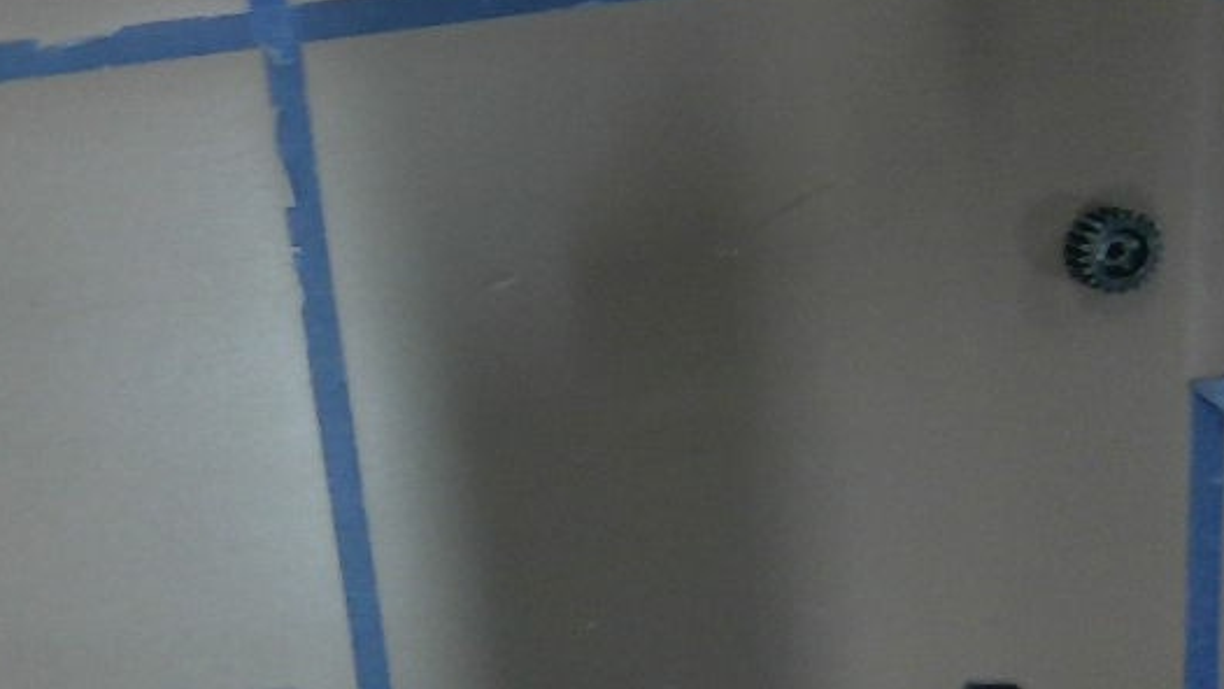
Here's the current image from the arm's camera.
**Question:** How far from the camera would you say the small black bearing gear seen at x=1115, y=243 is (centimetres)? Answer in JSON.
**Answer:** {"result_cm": 28.5}

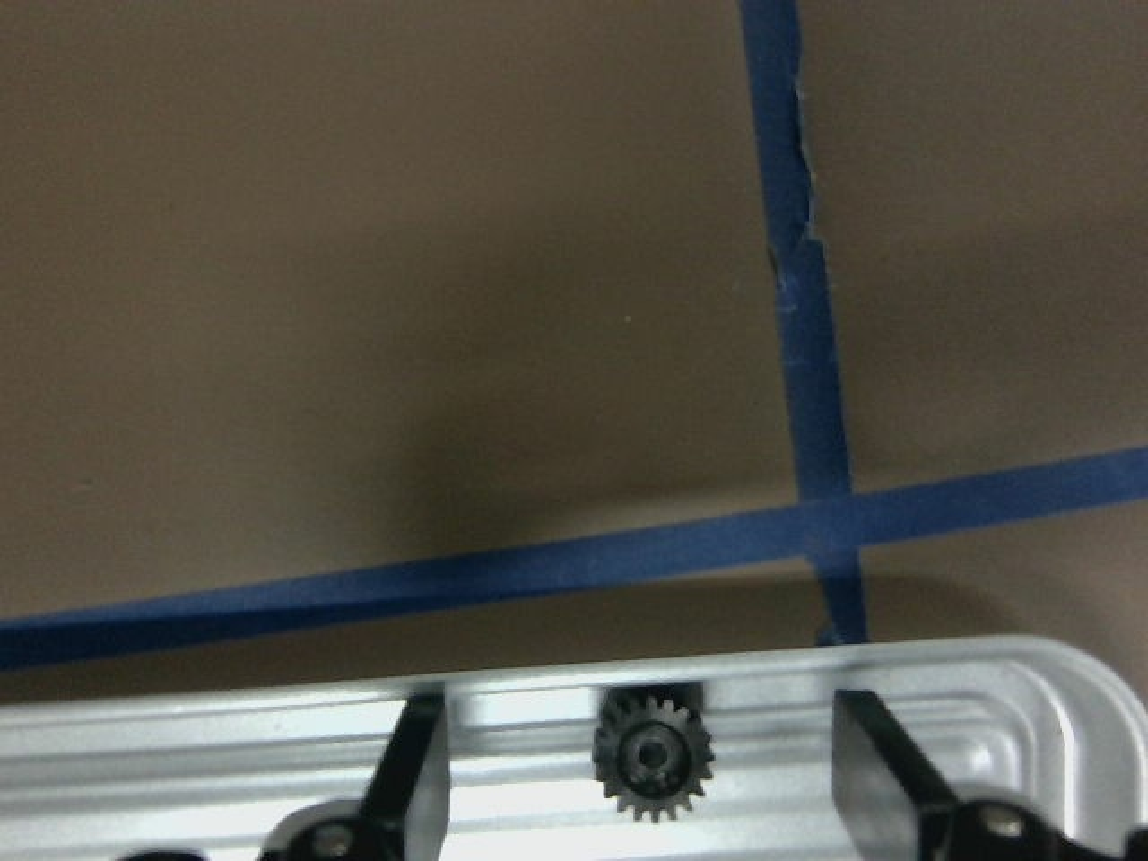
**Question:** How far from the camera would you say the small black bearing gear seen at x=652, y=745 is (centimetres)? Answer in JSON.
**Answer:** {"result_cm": 15.2}

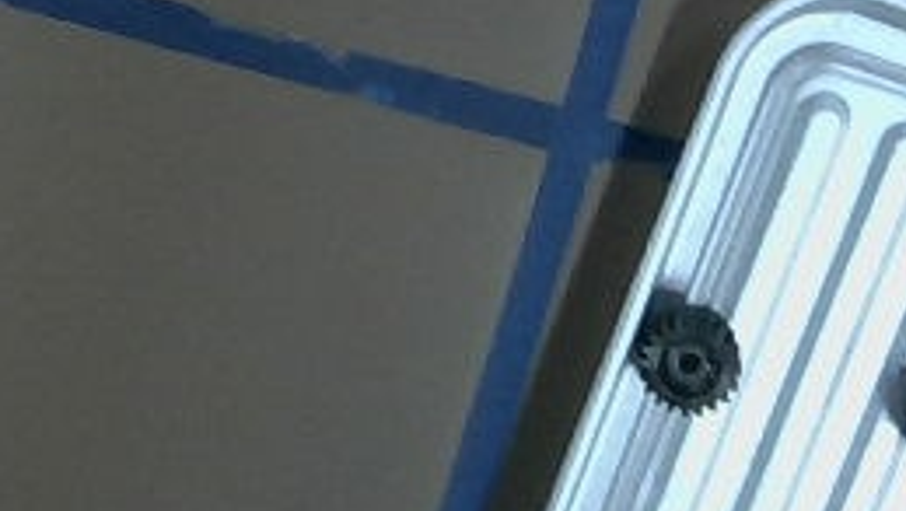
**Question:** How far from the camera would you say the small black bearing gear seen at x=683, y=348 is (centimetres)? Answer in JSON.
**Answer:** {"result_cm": 34.5}

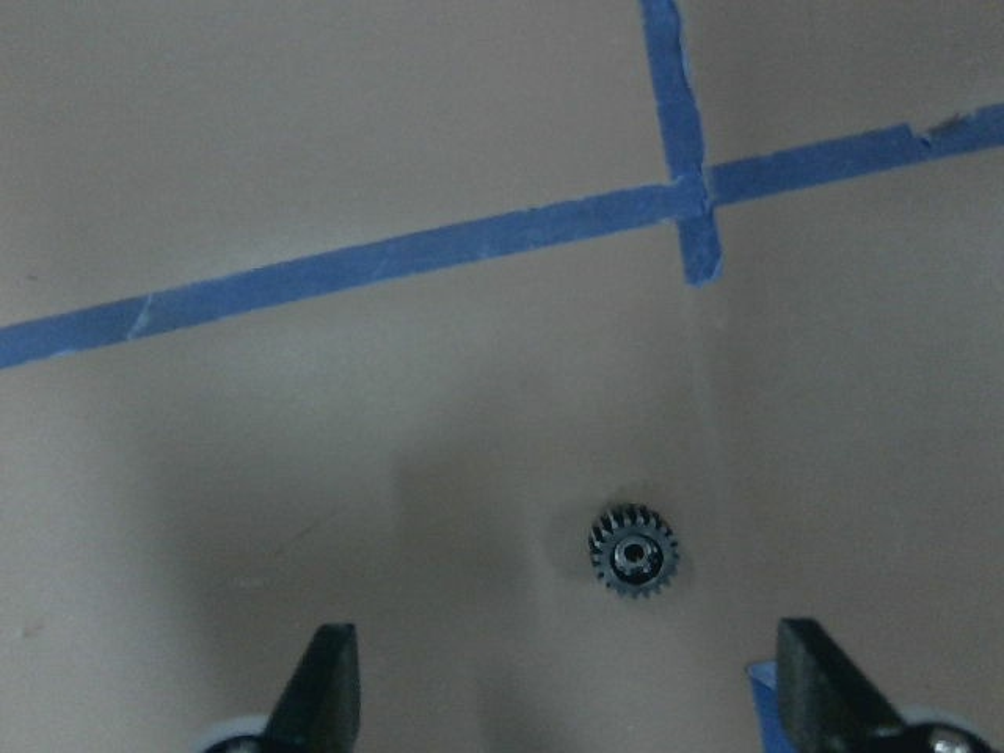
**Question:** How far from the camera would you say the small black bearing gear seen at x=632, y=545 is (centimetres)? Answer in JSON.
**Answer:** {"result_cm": 18.7}

